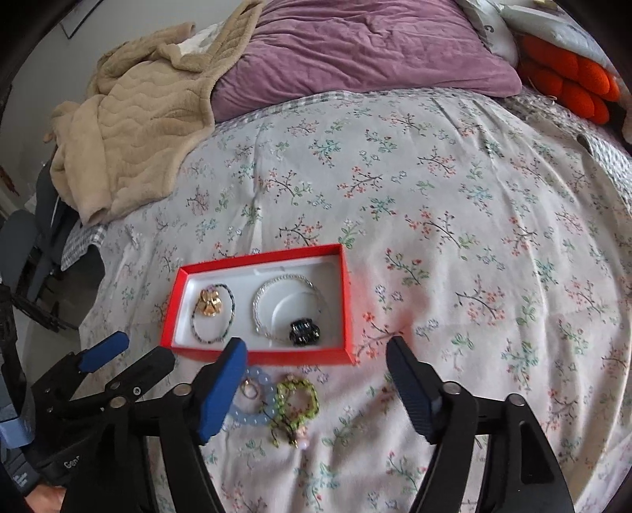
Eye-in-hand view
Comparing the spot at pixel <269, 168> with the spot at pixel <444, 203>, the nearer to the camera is the spot at pixel <444, 203>.
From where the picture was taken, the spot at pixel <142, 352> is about two hundred sixty-nine millimetres away.
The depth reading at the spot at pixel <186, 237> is three hundred thirty-eight millimetres.
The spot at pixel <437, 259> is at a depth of two hundred twenty-seven millimetres.
